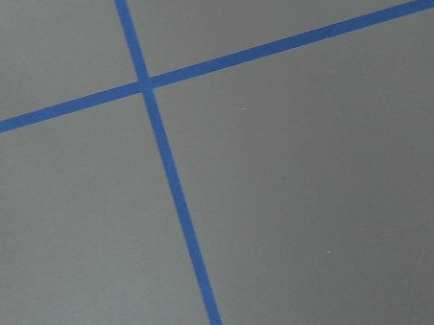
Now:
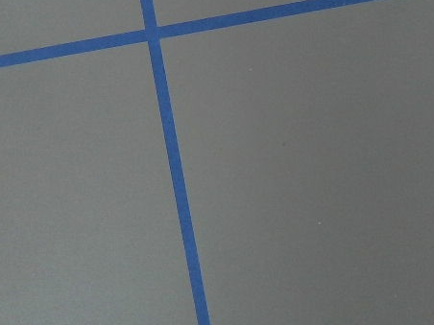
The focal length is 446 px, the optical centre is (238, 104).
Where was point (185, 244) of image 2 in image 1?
[199, 284]
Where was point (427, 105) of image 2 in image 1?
[419, 125]
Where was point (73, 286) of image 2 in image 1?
out of view
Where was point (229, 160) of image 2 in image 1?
[232, 198]
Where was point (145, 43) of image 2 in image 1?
[139, 94]
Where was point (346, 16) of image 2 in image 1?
[329, 48]
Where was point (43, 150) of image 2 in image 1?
[54, 207]
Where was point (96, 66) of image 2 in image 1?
[96, 121]
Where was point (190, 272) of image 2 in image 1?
[206, 310]
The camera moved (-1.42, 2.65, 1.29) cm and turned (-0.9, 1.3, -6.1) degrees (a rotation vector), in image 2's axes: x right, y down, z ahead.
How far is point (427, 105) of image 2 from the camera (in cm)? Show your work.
Match in image 1: (419, 125)
Lens distortion: small
Without the rotation = (419, 125) rotated by (0.9, -1.3, 6.1) degrees = (404, 136)
Disparity in y = 136 - 105 = 31 px
Pixels from centre = 136 - 104 = 32 px
Depth = (focal length * move down - pixels from centre * move ahead) / disparity = (446 * 2.65 - 32 * 1.29) / 31 = (1181.9 - 41.28) / 31 = 1140.62 / 31 = 36.8 cm
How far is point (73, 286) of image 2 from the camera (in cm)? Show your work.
Match in image 1: out of view, so can't triangulate
Depth ~ 37.2 cm
